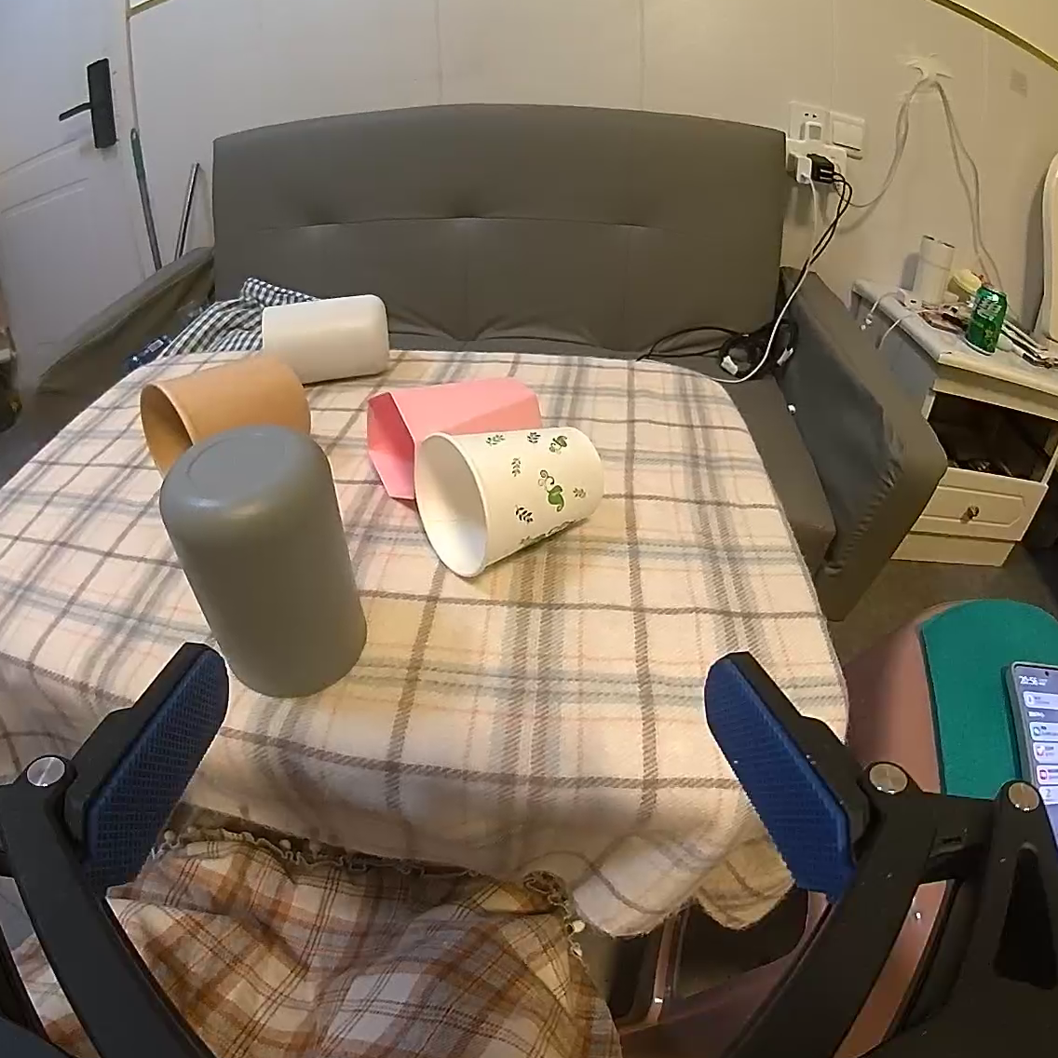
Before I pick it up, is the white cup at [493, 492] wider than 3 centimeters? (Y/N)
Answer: Y
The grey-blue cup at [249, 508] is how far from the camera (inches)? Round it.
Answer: 7 inches
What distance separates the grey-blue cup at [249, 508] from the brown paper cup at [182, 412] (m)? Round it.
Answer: 0.15 meters
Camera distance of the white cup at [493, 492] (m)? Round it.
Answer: 0.26 meters
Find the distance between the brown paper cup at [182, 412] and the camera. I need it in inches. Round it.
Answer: 11 inches
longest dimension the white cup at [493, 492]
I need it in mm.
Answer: 99 millimeters
